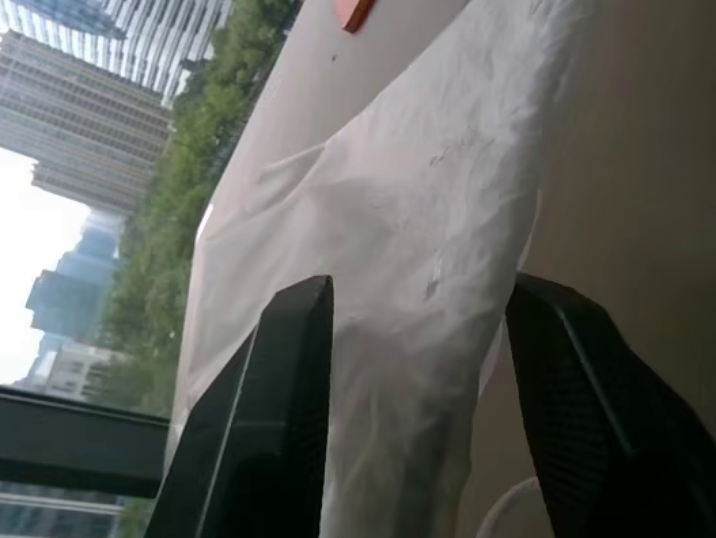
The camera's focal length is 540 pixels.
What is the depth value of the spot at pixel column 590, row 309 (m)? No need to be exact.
Around 0.08m
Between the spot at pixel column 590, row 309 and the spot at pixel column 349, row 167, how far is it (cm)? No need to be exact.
Around 13cm
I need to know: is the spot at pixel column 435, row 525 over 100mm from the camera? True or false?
False
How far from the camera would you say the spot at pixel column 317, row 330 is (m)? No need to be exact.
Around 0.07m
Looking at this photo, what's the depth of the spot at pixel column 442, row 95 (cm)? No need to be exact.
Around 16cm
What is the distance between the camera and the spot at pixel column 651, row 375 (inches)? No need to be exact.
Around 3in
